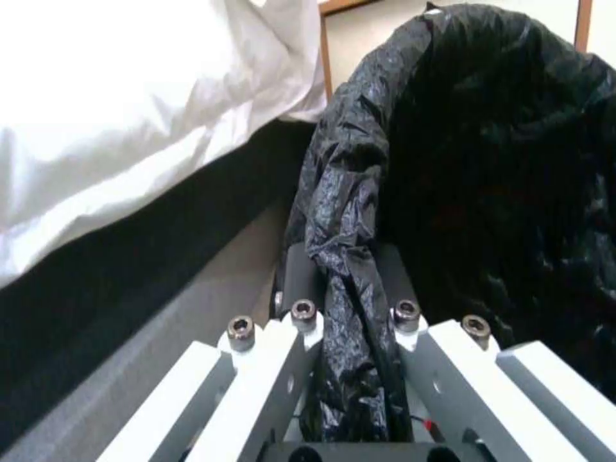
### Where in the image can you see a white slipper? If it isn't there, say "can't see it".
can't see it

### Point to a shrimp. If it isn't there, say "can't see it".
can't see it

### Where in the image do you see the black bag, and how far from the camera (in cm)? If it isn't there, say "can't see it".
<347, 258>, 10.4 cm

